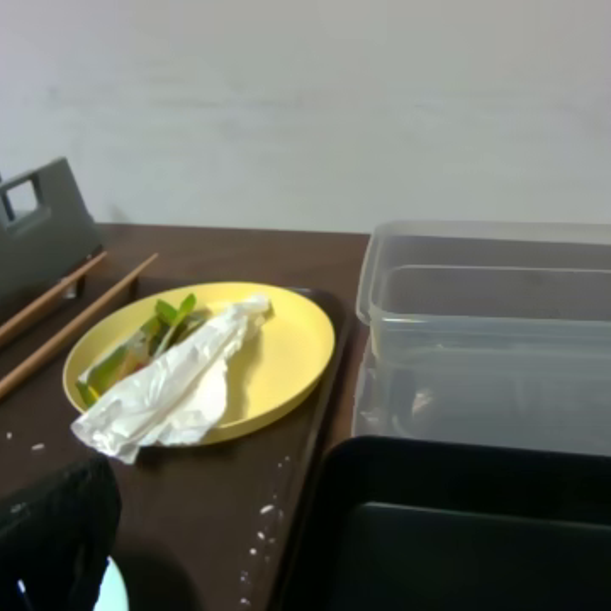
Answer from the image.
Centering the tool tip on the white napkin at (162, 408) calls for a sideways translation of 5.1 in to the left.
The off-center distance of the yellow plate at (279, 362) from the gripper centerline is 3.0 in to the left.
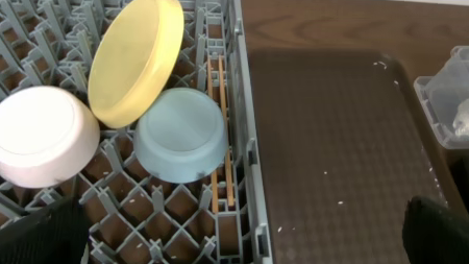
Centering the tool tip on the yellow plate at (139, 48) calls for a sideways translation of 4.6 in to the left.
